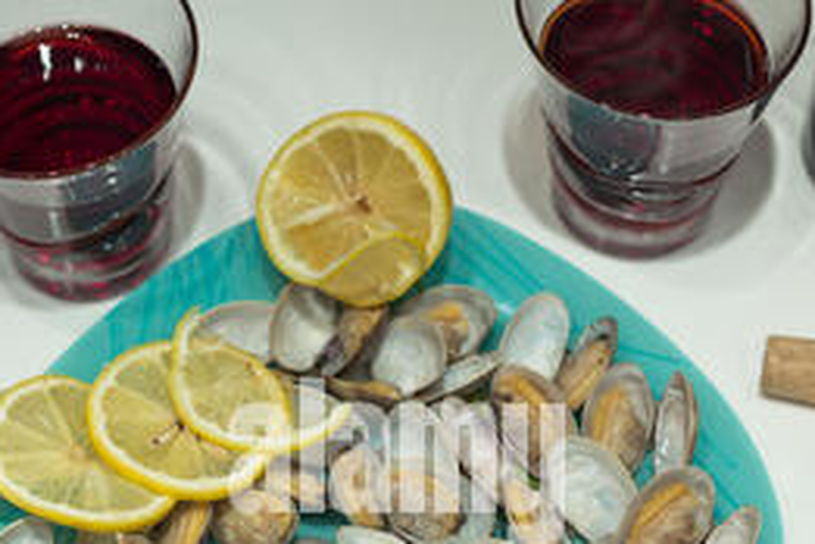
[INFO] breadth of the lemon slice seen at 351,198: 55 mm
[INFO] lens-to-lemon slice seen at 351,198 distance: 744 mm
